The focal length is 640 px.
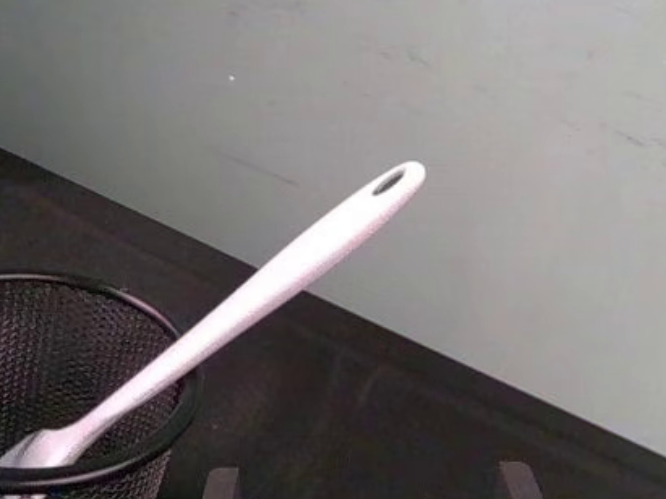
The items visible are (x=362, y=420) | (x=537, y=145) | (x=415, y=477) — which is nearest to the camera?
(x=415, y=477)

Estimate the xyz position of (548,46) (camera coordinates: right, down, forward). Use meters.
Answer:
(0.211, -0.200, 0.626)

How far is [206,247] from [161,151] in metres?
0.383

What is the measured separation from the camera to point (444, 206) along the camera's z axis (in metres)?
0.716

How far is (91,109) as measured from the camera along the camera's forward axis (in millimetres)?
803

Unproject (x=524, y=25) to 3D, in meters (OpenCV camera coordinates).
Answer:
(0.188, -0.220, 0.626)

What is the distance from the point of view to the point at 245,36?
28.03 inches

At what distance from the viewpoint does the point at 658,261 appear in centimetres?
67.2

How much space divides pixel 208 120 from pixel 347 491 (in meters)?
0.551

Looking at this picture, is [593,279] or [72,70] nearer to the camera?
[593,279]

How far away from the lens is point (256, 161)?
763 millimetres

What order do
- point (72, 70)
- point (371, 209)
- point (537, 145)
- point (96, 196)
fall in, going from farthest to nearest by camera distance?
1. point (72, 70)
2. point (537, 145)
3. point (96, 196)
4. point (371, 209)

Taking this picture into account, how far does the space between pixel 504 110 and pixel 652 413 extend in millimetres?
394

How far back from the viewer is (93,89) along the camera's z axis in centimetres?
79.3

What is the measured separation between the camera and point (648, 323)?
0.700m

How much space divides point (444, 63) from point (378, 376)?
391mm

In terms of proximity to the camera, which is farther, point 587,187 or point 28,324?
point 587,187

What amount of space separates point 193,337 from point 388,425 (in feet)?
0.641

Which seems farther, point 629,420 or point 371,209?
point 629,420

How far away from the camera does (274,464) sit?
12.25 inches

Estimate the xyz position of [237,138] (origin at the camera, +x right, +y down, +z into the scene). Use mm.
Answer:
(-114, -132, 759)

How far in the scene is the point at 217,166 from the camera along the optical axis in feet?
2.559

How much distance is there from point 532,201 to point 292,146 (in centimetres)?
27.6
